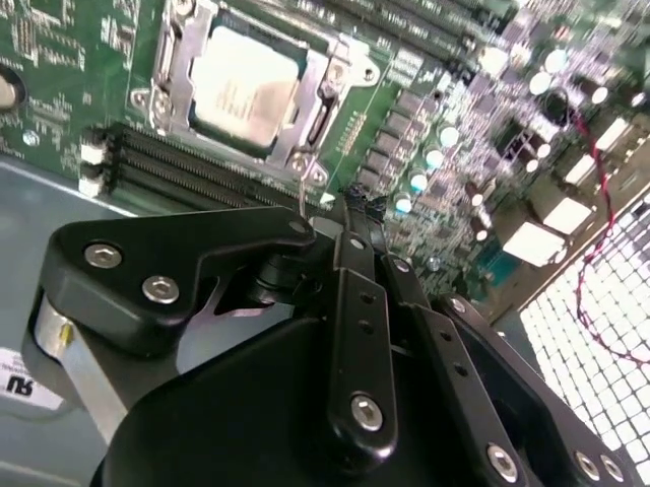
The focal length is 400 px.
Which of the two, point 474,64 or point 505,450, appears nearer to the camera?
point 505,450

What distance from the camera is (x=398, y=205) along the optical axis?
204 mm

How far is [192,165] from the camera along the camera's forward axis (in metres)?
0.210

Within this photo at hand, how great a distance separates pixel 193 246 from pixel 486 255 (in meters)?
0.182

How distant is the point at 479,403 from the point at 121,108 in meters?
0.201

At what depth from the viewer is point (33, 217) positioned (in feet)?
0.649

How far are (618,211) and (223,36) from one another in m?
0.180

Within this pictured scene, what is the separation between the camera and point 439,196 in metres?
0.207

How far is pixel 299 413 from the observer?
2.58 inches

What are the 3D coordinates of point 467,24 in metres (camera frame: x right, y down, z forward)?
(0.058, -0.086, 0.159)

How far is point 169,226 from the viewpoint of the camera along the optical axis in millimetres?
87

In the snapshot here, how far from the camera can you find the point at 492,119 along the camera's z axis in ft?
0.600

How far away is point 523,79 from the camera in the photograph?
0.563 feet

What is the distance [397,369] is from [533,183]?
15.2cm

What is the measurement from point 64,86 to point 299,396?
20.1 cm

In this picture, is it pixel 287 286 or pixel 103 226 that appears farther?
pixel 287 286

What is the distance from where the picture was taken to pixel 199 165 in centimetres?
20.9

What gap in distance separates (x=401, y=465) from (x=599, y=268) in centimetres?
14.7

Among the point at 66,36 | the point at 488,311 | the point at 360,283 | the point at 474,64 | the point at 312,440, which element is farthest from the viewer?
the point at 488,311

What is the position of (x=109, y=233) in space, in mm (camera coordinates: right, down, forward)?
(-41, -1, 77)

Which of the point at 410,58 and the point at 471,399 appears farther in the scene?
the point at 410,58

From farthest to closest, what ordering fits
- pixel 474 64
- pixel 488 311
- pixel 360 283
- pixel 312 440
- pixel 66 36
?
pixel 488 311 → pixel 66 36 → pixel 474 64 → pixel 360 283 → pixel 312 440

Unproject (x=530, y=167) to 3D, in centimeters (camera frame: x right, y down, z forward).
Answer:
(9.4, -3.4, 18.2)
